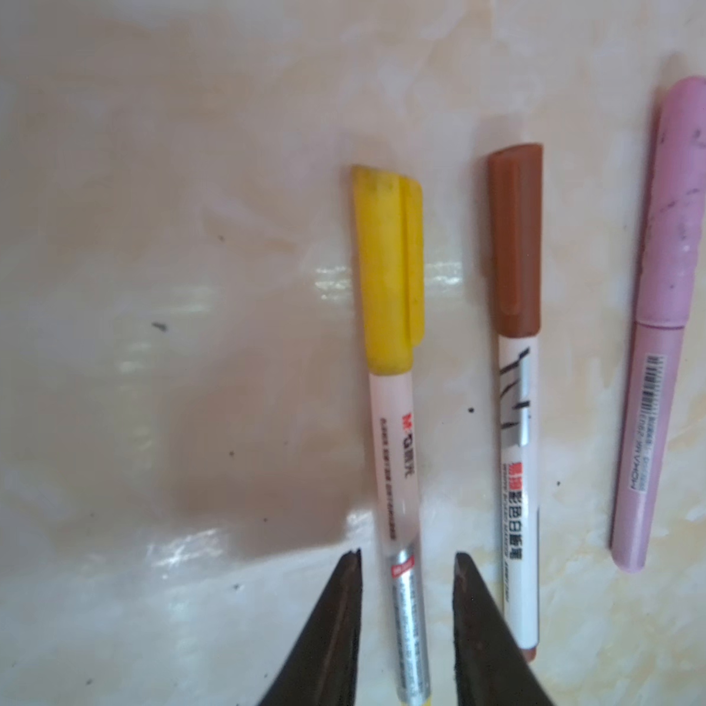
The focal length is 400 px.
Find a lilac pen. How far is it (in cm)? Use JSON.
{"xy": [691, 106], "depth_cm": 9.8}
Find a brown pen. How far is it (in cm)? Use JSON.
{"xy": [518, 163], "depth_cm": 8.7}
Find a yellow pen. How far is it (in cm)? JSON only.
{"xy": [385, 195], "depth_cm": 8.0}
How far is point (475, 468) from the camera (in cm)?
11.4
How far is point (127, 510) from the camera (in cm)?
8.7
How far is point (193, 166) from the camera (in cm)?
7.7
